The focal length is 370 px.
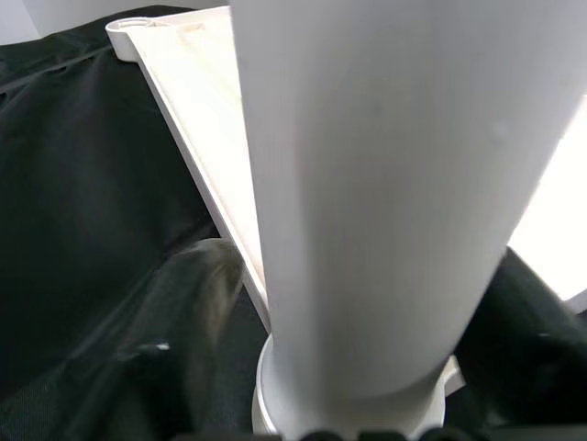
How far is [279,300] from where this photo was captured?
0.235 ft

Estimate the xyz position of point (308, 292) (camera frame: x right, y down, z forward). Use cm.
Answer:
(0.2, 1.3, 6.3)

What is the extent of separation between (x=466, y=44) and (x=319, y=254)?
3.5cm

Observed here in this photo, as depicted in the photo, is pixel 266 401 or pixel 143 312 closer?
pixel 143 312

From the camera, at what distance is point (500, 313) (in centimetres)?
6.1

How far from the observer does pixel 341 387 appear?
0.236 ft

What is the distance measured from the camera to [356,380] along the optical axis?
0.228ft

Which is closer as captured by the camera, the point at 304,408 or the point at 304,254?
the point at 304,254

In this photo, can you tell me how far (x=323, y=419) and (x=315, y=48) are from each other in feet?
0.242

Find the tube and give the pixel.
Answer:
(385, 185)

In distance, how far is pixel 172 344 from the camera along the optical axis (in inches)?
2.30

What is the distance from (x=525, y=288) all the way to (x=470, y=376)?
1.8cm

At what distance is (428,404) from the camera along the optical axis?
0.082 m

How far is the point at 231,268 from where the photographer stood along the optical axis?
0.085 meters

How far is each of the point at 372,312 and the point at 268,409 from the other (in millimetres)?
49

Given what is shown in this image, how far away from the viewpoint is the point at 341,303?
0.198 ft

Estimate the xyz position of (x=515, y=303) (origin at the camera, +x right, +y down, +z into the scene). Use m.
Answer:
(0.036, 0.015, 0.061)
